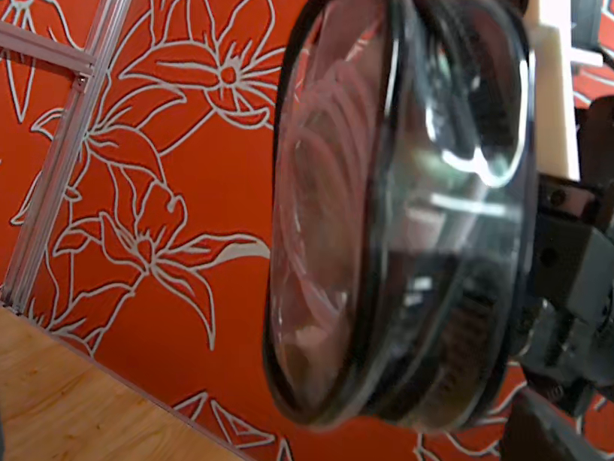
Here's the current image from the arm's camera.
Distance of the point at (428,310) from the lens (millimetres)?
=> 98
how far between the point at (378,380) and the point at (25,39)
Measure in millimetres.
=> 737
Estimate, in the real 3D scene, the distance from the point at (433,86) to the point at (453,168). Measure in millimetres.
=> 15
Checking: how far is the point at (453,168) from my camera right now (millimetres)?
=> 96
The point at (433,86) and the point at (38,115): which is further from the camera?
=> point at (38,115)
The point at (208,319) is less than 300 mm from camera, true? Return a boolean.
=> false
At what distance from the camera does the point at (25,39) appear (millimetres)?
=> 648
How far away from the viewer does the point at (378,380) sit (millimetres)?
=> 104
